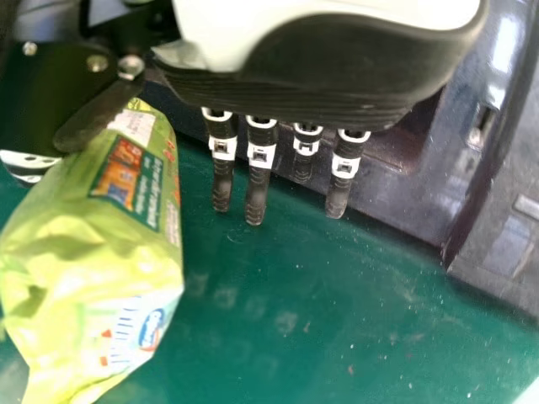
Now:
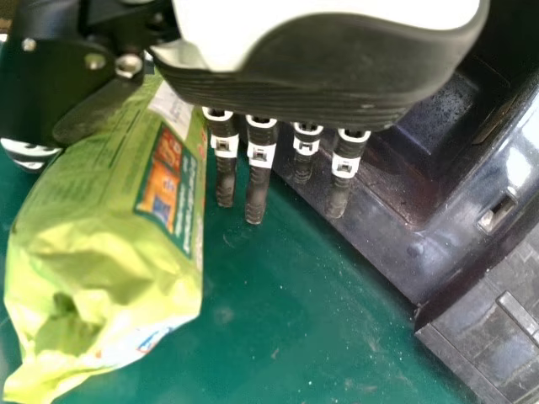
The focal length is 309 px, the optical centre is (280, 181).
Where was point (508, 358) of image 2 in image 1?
out of view
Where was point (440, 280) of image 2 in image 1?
[454, 213]
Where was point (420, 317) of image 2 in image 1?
[448, 256]
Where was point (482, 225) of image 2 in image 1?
[473, 144]
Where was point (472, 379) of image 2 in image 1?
[521, 298]
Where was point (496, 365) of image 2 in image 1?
[537, 274]
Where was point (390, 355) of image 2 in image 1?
[429, 301]
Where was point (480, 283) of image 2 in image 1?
[490, 196]
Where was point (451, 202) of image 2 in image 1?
[435, 133]
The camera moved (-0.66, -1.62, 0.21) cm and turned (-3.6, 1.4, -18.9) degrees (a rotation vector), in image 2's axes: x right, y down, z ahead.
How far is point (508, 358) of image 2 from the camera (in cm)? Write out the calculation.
Match in image 1: out of view, so can't triangulate
Depth ≈ 9.6 cm
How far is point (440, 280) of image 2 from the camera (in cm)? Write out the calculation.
Match in image 1: (454, 213)
Lens distortion: too large to triangulate
Depth ≈ 13.4 cm
